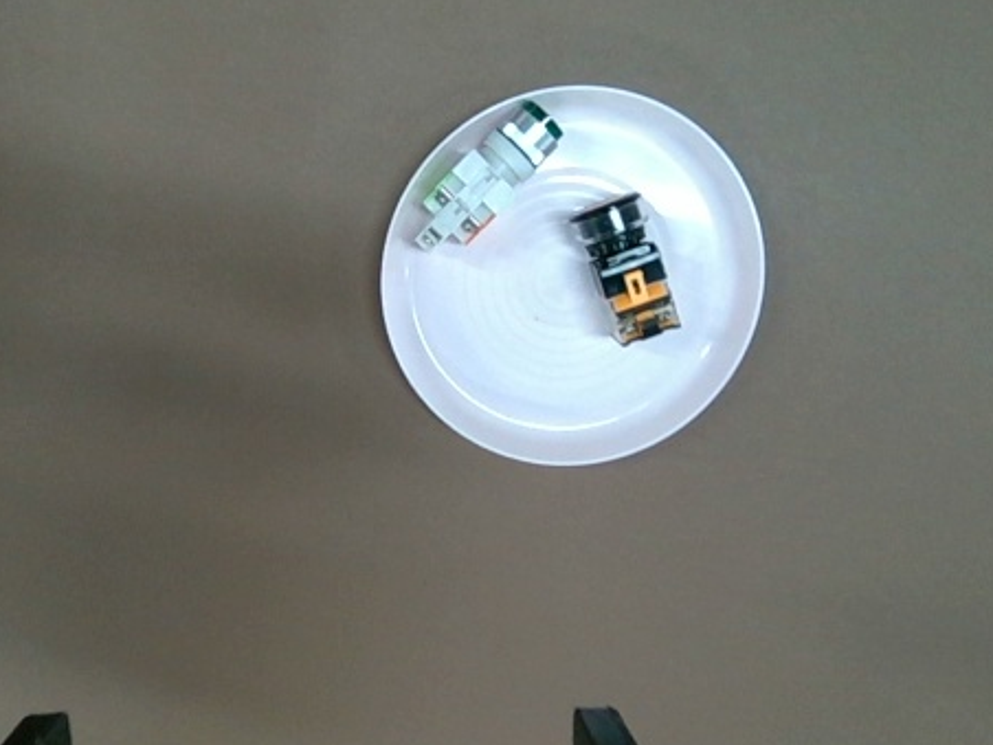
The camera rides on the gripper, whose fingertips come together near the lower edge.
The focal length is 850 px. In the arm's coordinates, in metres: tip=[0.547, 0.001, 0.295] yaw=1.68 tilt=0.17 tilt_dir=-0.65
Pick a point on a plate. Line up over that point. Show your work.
Plate: at (497, 319)
Spot straight below the gripper: (417, 401)
Error right in the picture ≈ 0.040 m
Error up in the picture ≈ 0.041 m
Picture right, in the arm's axes = (cos(yaw), sin(yaw)) = (cos(1.68), sin(1.68)) = (-0.109, 0.994)
Picture up, in the arm's axes = (-sin(yaw), cos(yaw)) = (-0.994, -0.109)
Move = error right * picture right + error up * picture up = 0.040 * (-0.109, 0.994) + 0.041 * (-0.994, -0.109) = (-0.045, 0.035) m
Target = tip + move = (0.547, 0.001) + (-0.045, 0.035) = (0.502, 0.036) m
Length of the move = sqrt((-0.045)^2 + 0.035^2) = 0.057 m
Lined up to begin with (within 0.02 m)? 0.057 >= 0.02, so no
